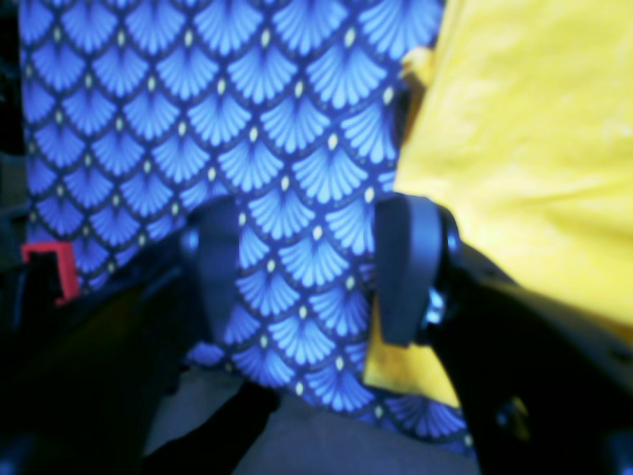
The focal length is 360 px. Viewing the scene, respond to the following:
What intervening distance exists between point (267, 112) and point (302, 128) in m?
0.019

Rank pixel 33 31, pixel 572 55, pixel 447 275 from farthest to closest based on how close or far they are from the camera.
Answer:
pixel 33 31, pixel 572 55, pixel 447 275

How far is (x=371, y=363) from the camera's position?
0.518 ft

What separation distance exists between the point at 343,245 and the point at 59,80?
6.90 inches

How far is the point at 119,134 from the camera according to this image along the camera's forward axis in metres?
0.184

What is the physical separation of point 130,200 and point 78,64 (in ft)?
0.246

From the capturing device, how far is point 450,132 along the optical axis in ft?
0.448

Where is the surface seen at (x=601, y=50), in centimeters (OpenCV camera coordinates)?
(9.4, -6.2, 11.9)

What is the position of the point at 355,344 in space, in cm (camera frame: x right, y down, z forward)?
(1.8, 4.9, 16.5)

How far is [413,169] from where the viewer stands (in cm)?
14.3

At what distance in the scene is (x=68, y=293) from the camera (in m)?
0.205

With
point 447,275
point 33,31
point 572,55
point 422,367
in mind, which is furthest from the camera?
point 33,31

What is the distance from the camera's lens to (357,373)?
0.546ft

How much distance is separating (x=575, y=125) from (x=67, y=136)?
0.236 meters

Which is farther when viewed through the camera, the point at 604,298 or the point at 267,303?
the point at 267,303

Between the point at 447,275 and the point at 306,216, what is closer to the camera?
the point at 447,275

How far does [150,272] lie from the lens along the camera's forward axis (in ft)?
0.254

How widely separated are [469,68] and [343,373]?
138mm

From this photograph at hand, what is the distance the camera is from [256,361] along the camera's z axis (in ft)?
0.593

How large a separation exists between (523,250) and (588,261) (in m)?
0.021

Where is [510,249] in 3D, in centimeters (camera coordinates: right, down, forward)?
(7.4, 0.5, 13.8)

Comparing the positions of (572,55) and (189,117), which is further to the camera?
(189,117)

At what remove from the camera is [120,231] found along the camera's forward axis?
194 mm
